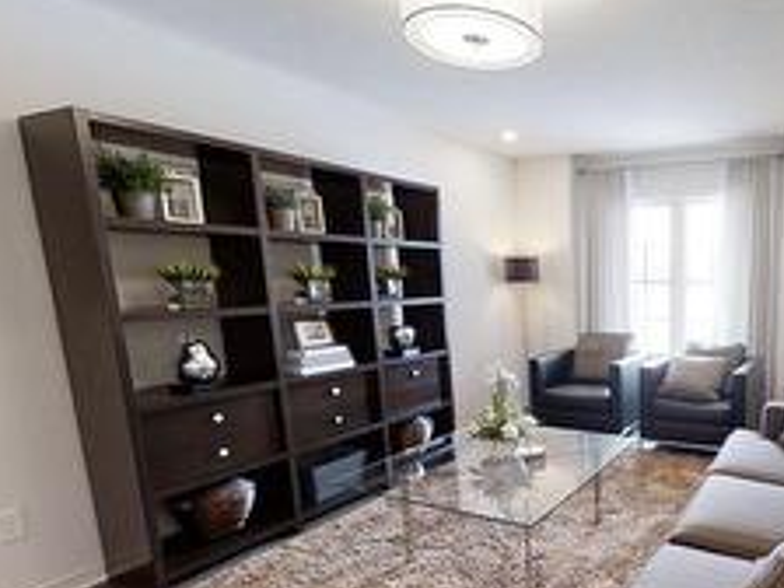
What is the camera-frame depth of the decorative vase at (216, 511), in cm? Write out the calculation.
Opposite edges: (188, 518), (257, 491)
Real span across the line of sight: about 32.4 cm
Span in pixels = sqrt((257 - 188)^2 + (518 - 491)^2) = 74 px
Focal length: about 600 px
Distance = focal length * real span / span in pixels = 600 * 32.4 / 74 = 262.7 cm
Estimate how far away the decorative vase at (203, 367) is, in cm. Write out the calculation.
Opposite edges: (199, 338), (199, 390)
Real span across the line of sight: about 22.0 cm
Span in pixels = 390 - 338 = 52 px
Distance = focal length * real span / span in pixels = 600 * 22.0 / 52 = 253.8 cm
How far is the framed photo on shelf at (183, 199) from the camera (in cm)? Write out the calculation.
Opposite edges: (183, 168), (183, 224)
Real span across the line of sight: about 23.7 cm
Span in pixels = 224 - 168 = 56 px
Distance = focal length * real span / span in pixels = 600 * 23.7 / 56 = 253.9 cm
